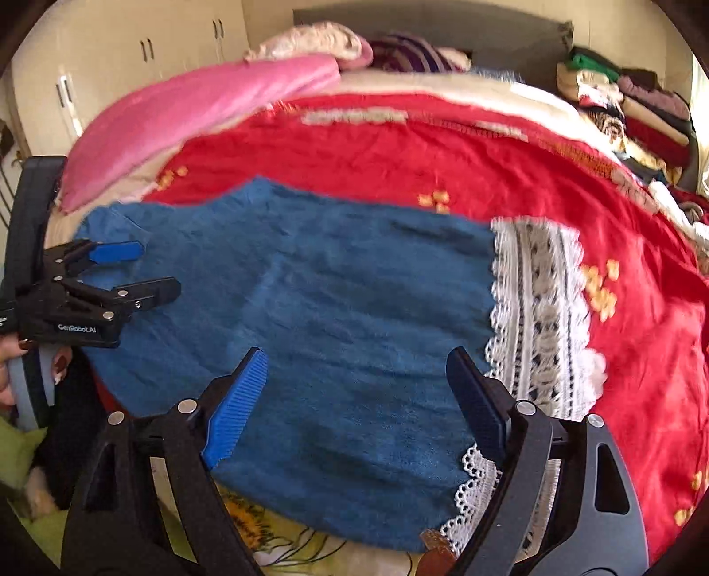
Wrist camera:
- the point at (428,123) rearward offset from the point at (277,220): 170 millimetres
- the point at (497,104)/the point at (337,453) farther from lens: the point at (497,104)
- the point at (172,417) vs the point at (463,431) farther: the point at (463,431)
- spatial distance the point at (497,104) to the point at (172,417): 877 millimetres
